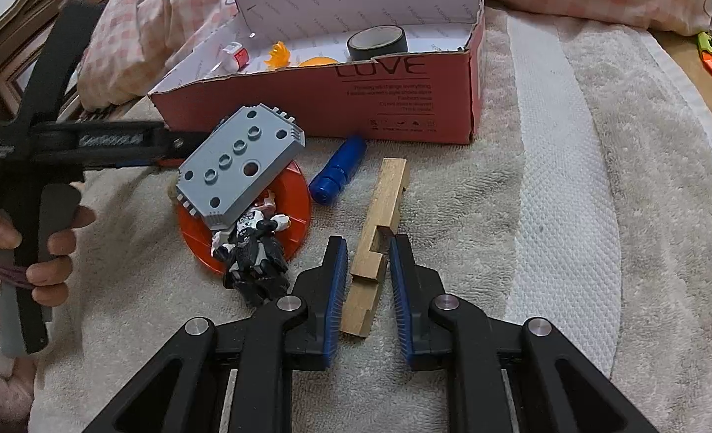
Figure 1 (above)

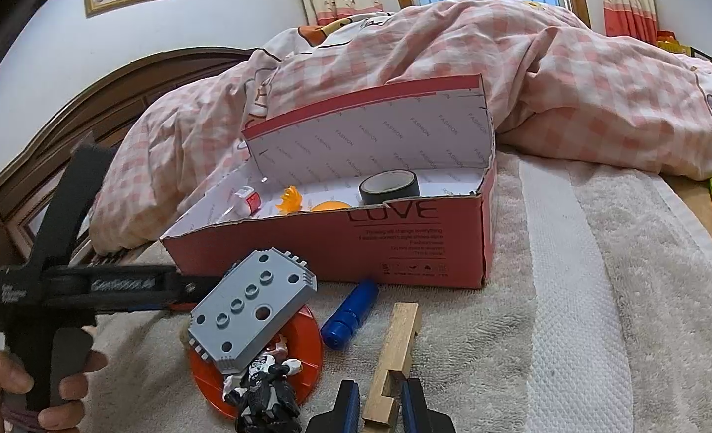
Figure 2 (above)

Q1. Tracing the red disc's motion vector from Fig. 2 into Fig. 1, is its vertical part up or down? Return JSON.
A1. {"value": "up"}

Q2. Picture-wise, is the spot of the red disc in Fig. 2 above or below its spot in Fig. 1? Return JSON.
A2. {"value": "below"}

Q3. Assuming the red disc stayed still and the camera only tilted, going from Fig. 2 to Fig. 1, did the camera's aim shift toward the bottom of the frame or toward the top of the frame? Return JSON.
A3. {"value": "toward the bottom of the frame"}

